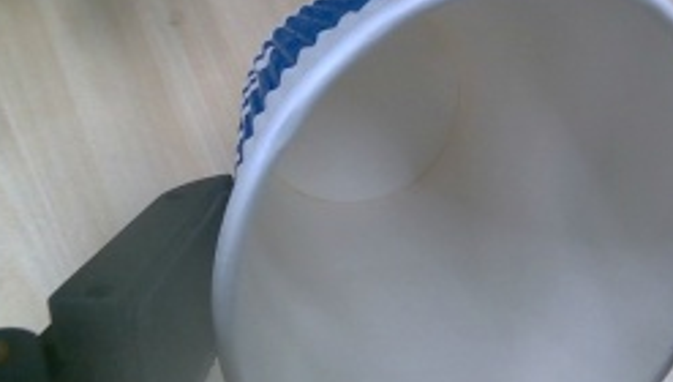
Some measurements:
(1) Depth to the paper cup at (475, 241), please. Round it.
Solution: About 0.14 m
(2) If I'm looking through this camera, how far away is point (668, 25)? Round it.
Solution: About 0.07 m
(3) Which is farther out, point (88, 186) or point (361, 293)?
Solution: Point (88, 186)
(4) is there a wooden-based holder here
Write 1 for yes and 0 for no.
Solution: 0
